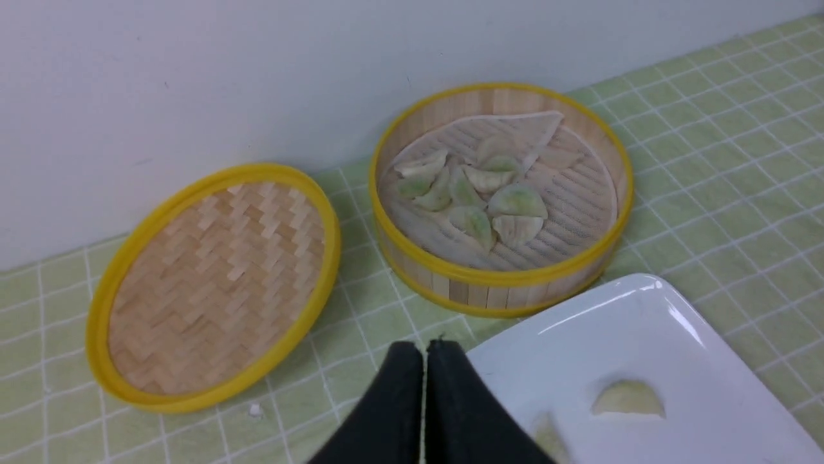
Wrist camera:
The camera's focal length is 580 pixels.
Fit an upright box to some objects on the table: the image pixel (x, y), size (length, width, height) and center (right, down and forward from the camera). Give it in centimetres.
- round bamboo steamer basket: [451, 285]; [26.2, 25.5, 6.8]; [8.9, -4.0, 60.3] cm
- woven bamboo steamer lid: [219, 283]; [25.2, 24.9, 8.2]; [-18.4, 4.2, 54.9] cm

